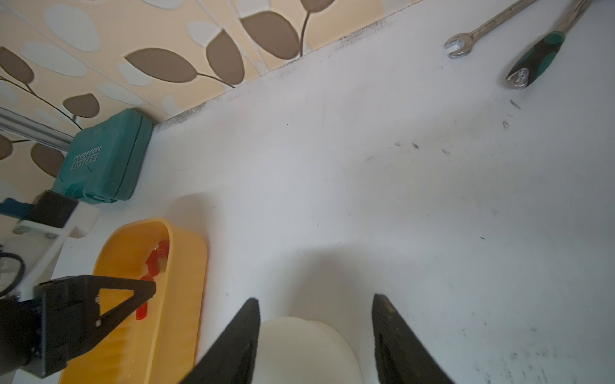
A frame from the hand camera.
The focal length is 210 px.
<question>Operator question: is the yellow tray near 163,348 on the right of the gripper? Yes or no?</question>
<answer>no</answer>
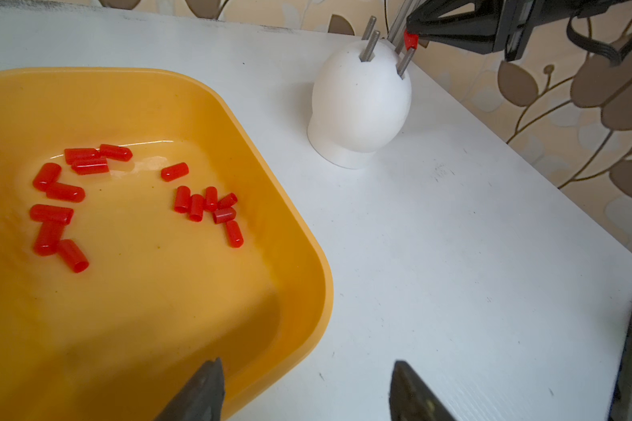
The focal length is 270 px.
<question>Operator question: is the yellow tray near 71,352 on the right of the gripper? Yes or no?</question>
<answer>no</answer>
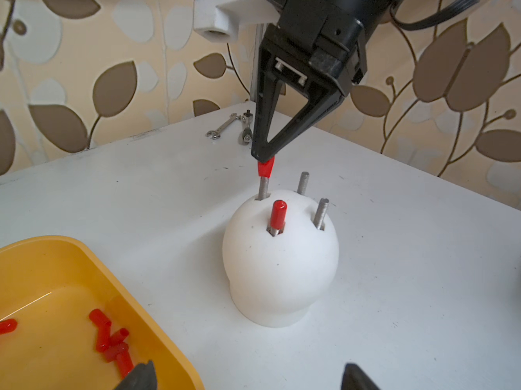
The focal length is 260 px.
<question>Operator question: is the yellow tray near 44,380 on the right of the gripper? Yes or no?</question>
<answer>no</answer>
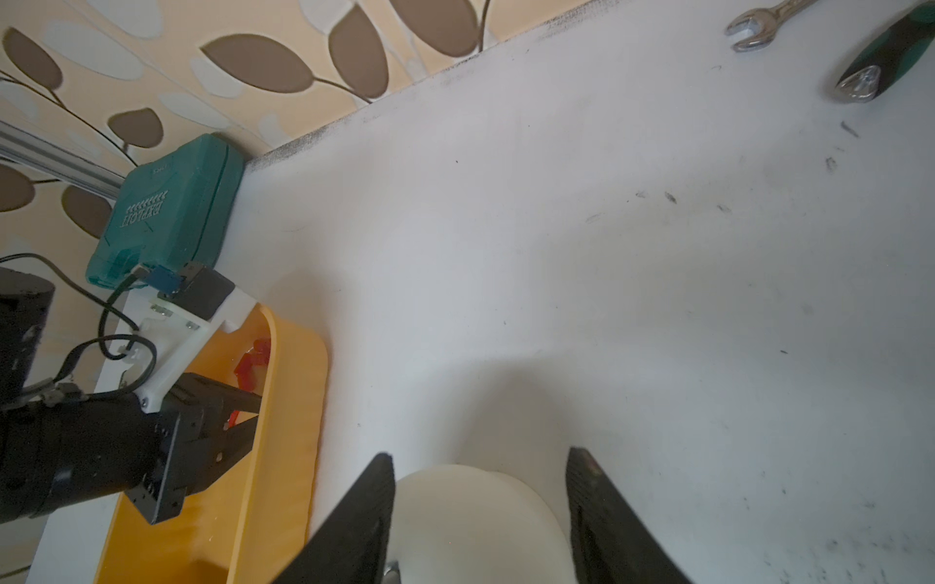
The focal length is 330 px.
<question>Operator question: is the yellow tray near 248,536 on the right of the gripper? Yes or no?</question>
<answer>no</answer>
